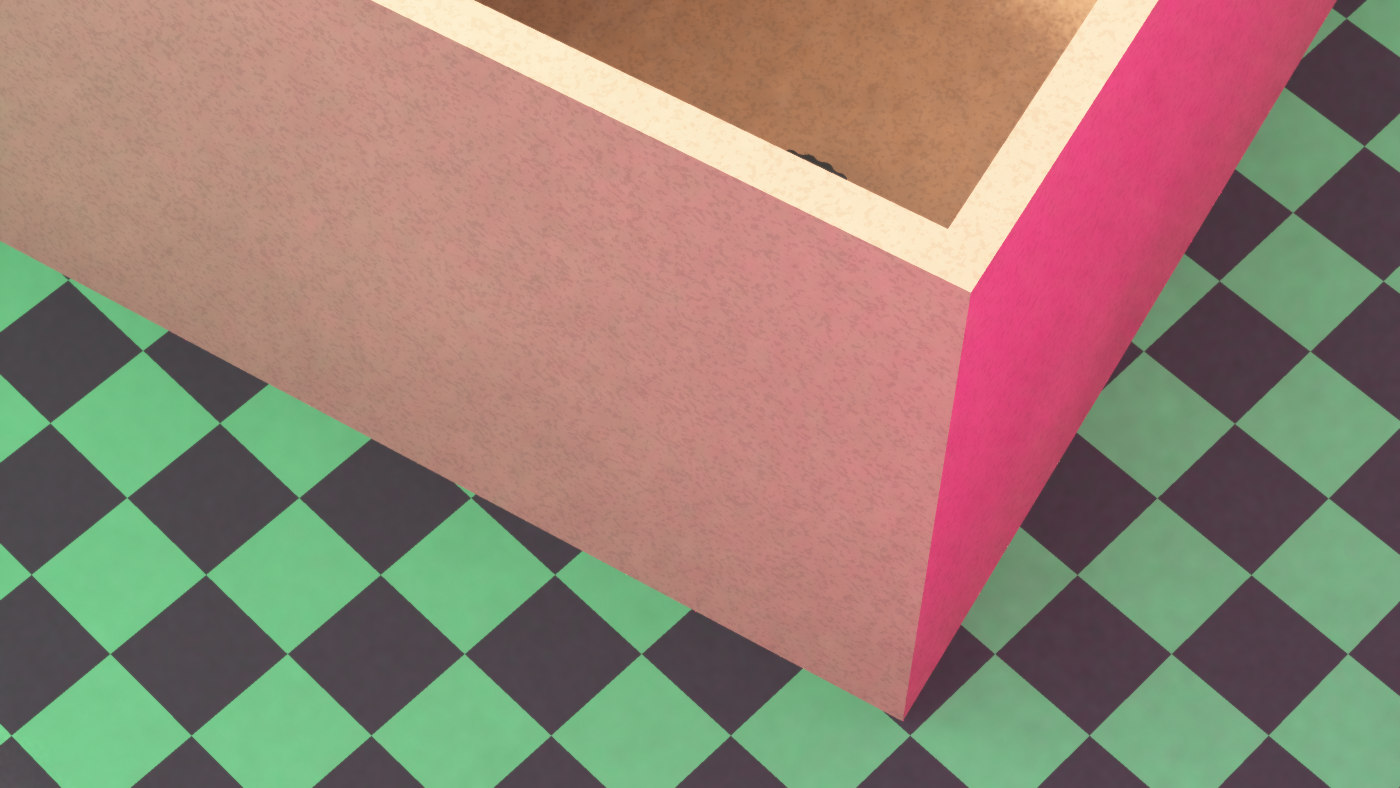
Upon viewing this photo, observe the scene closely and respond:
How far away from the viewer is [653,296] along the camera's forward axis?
53.6 cm

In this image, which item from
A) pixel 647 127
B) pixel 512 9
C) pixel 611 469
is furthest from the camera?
pixel 512 9

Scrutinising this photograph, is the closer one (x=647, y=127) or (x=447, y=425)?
(x=647, y=127)

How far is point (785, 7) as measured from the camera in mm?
716

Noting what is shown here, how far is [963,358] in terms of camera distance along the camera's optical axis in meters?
0.498

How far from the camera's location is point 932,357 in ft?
1.641

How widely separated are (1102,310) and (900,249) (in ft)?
0.459

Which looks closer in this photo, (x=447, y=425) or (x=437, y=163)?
(x=437, y=163)

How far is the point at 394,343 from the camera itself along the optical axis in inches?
24.10

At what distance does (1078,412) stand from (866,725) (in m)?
0.085

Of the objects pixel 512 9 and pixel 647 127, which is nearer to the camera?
pixel 647 127

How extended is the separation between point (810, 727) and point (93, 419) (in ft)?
0.576

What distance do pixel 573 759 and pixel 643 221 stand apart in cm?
14.9

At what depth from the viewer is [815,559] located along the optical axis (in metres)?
0.586

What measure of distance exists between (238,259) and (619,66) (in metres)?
0.126

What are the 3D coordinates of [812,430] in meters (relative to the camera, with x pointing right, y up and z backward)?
(0.021, -0.007, -0.544)

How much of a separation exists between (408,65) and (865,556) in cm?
13.4

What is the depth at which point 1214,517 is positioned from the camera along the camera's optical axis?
650 millimetres

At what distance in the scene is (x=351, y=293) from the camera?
604 millimetres

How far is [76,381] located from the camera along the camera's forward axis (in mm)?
665

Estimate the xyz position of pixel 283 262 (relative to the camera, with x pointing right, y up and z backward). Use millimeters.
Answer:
(-86, 27, -610)

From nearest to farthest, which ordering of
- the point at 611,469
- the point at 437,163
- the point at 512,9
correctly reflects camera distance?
1. the point at 437,163
2. the point at 611,469
3. the point at 512,9

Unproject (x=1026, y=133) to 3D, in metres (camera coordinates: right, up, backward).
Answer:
(0.055, 0.044, -0.494)
